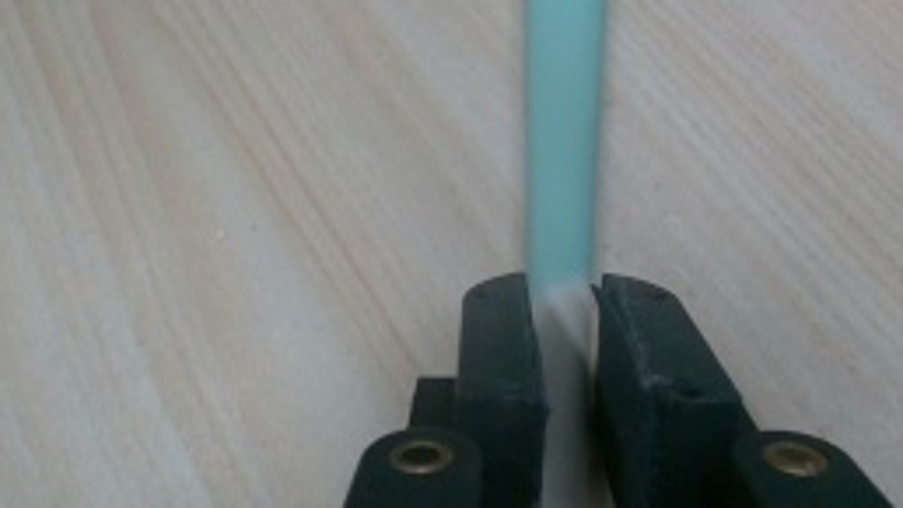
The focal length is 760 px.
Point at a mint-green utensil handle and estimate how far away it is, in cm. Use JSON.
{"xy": [554, 78], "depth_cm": 13.2}
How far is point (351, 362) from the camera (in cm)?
11.7
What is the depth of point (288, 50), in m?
0.140
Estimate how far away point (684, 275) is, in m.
0.119
